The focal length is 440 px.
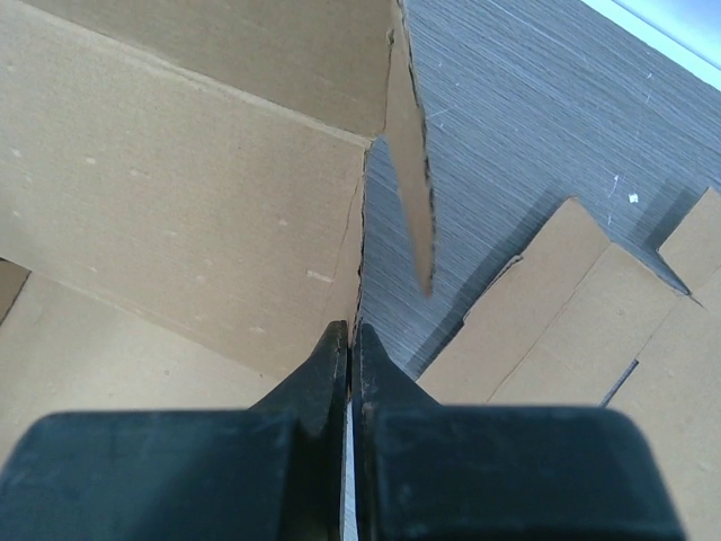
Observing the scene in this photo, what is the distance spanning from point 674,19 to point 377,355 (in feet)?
1.276

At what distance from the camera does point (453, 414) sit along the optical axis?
0.034 meters

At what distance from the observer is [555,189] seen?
333 millimetres

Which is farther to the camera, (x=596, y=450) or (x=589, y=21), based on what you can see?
(x=589, y=21)

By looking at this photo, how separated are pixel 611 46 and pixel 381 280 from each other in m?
0.253

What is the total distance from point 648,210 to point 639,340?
3.85 inches

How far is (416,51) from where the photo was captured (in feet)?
1.136

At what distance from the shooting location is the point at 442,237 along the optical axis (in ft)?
1.097

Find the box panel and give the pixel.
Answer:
(170, 203)

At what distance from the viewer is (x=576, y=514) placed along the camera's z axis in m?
0.029

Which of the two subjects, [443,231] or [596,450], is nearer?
[596,450]

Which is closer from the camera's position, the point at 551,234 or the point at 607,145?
the point at 551,234

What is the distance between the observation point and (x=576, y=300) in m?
0.324

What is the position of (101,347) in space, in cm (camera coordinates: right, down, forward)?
(-19.6, 5.6, 34.1)

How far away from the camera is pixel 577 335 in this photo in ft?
1.057

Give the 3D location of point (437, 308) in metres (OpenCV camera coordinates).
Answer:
(0.062, 0.024, 0.331)

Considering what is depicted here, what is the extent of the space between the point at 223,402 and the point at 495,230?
242 mm

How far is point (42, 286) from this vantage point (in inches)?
13.66
